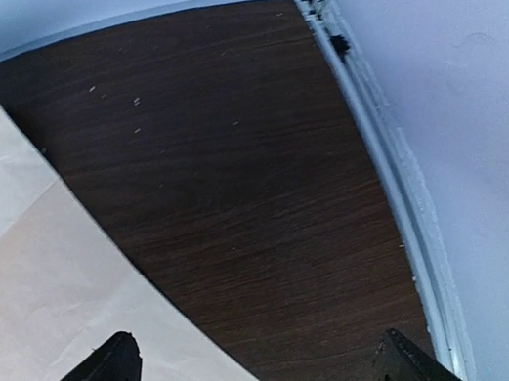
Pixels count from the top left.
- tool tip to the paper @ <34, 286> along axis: 12.3 centimeters.
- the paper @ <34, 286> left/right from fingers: Left 20.1 centimeters.
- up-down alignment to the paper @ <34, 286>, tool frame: Down 10.6 centimeters.
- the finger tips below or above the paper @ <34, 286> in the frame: Below.
